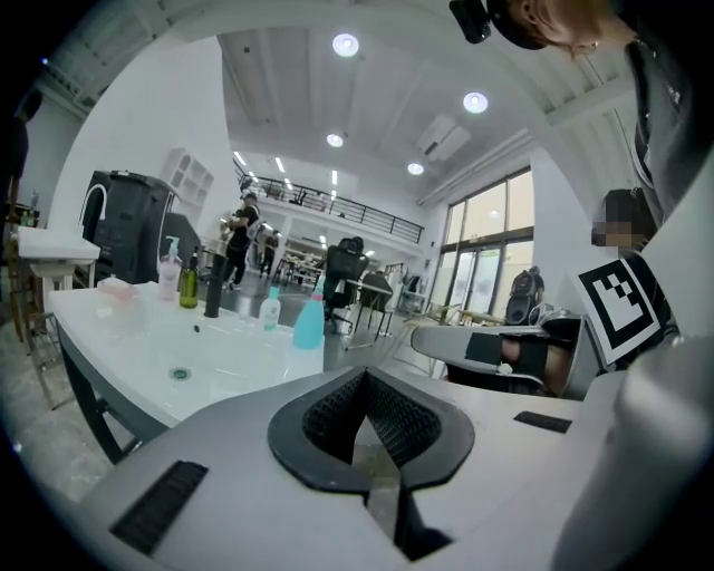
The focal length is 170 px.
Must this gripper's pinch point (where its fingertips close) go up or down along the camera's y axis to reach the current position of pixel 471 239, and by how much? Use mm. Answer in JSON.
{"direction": "up", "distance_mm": 1312}

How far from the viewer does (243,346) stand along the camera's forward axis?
316mm

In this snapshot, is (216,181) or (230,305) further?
(216,181)

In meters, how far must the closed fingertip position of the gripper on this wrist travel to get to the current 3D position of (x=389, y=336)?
2.352

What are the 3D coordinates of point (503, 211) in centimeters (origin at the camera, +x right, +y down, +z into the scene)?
(349.5, -179.0, 321.0)

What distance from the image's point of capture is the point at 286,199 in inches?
224.07

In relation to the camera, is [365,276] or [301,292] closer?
[365,276]

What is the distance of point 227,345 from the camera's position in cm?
29.2

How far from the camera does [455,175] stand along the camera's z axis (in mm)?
4205

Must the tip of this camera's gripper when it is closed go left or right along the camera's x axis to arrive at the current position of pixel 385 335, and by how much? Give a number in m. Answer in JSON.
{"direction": "right", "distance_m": 0.337}

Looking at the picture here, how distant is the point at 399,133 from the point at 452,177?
210.3 centimetres

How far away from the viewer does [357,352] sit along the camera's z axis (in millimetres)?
1548

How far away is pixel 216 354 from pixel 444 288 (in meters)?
5.503

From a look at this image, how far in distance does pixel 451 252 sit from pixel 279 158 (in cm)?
710.9

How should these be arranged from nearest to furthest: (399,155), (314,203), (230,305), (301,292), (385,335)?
1. (230,305)
2. (385,335)
3. (301,292)
4. (399,155)
5. (314,203)

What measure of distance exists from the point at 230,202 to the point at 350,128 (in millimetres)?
4317

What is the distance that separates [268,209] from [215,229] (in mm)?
2725

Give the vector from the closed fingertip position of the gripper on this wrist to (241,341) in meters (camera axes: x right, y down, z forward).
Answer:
(-0.280, 0.078, 0.218)

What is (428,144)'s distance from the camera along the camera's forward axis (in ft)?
11.801

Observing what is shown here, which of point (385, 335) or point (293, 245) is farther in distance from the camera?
point (293, 245)

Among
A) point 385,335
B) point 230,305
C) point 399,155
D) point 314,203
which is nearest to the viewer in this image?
point 230,305

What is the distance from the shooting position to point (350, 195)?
622.6cm

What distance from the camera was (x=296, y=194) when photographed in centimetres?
556.0

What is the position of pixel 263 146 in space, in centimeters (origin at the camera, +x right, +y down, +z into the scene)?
(-364.4, -518.9, 477.6)

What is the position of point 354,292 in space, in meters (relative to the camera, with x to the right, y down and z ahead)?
(-0.076, 0.099, 1.945)

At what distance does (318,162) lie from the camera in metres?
5.376

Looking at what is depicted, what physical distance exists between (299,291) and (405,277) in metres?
3.834
